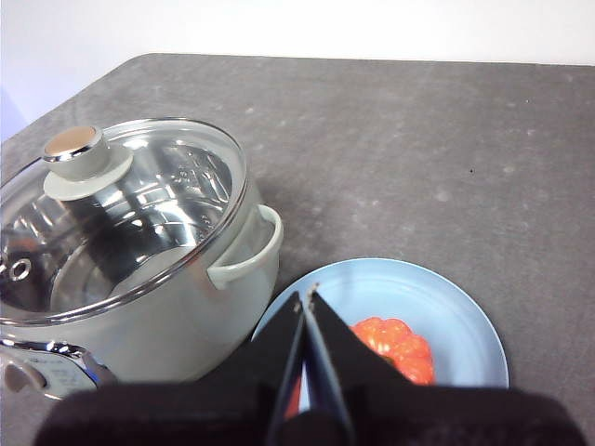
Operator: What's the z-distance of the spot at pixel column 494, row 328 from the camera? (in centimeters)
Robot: approx. 32.8 centimeters
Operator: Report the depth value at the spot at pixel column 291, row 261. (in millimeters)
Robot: approx. 447 millimeters
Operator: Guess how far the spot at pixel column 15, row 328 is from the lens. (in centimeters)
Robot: approx. 27.0 centimeters
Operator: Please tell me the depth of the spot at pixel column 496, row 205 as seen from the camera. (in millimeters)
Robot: approx. 453 millimeters
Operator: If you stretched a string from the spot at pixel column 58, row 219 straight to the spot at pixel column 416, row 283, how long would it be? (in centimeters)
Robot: approx. 33.5 centimeters
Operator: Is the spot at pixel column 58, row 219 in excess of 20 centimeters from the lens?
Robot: yes
